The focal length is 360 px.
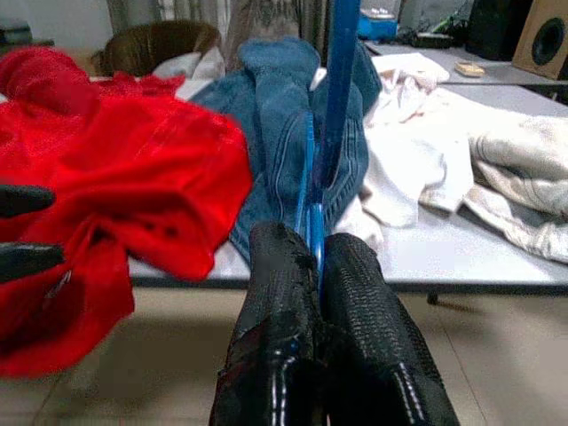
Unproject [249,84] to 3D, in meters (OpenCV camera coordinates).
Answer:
(-0.042, -0.154, 0.429)

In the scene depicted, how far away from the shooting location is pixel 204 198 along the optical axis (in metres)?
0.315

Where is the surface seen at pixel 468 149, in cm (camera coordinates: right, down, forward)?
(20.2, -6.8, 38.5)

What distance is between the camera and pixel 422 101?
0.458m

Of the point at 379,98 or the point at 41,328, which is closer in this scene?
the point at 41,328

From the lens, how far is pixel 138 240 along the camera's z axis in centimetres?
28.4

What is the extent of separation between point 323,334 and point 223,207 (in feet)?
0.888

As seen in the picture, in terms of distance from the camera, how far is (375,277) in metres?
0.075

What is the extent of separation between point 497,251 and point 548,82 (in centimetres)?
83.7

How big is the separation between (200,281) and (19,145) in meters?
0.282

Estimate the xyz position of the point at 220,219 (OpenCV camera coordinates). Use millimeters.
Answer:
(-55, 7, 308)

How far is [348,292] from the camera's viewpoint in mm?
69

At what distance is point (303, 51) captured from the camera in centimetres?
50.0

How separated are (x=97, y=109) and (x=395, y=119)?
33.4 cm

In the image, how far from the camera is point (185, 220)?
29.8 centimetres

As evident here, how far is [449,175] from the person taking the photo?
36.4 cm

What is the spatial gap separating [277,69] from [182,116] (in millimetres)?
133

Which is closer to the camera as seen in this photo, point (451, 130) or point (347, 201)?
point (347, 201)

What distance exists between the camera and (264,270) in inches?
2.87

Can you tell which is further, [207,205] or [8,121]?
[8,121]

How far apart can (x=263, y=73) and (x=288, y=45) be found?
0.124m
